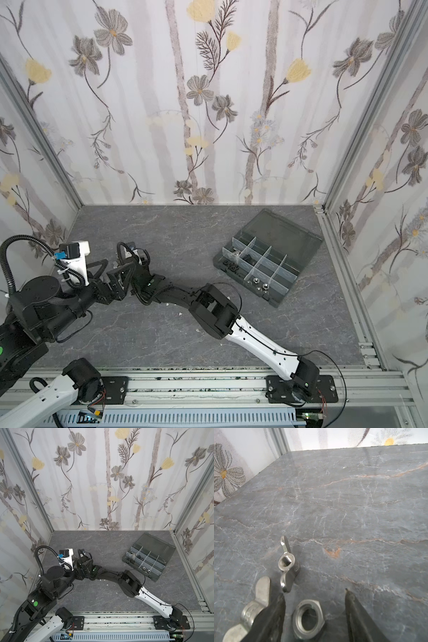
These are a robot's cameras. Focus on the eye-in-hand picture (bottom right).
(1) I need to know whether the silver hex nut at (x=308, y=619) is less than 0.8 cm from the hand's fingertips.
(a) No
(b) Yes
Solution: a
